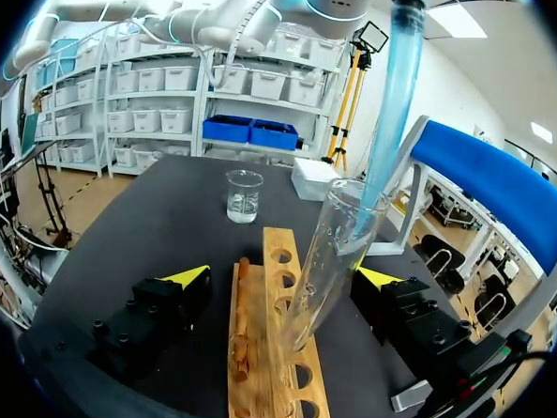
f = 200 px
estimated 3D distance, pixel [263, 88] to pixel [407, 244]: 1.51 m
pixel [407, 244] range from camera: 0.39 m
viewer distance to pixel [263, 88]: 1.38 m
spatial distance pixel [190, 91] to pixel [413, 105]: 2.76 m
